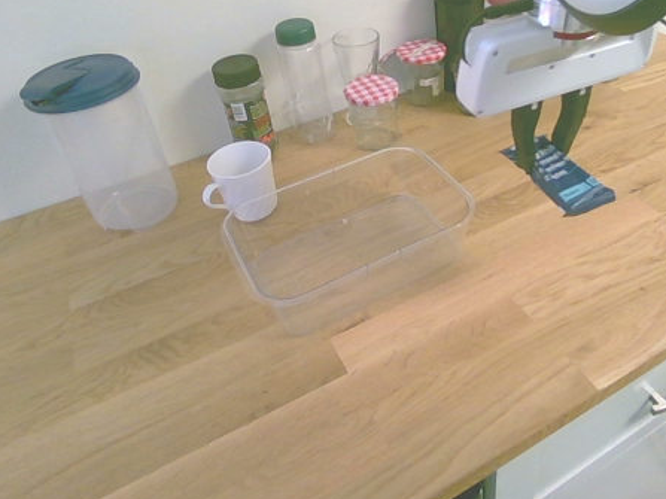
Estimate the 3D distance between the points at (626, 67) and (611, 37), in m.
0.043
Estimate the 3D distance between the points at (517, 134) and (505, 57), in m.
0.115
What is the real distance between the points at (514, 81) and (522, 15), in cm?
5.5
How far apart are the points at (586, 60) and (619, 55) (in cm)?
3.9
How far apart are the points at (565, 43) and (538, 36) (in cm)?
2.6
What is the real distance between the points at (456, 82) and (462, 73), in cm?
1.5
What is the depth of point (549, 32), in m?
0.487
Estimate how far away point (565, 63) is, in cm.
51.7
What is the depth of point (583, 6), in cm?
34.4
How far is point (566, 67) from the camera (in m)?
0.521
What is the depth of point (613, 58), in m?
0.540
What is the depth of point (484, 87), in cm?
49.2
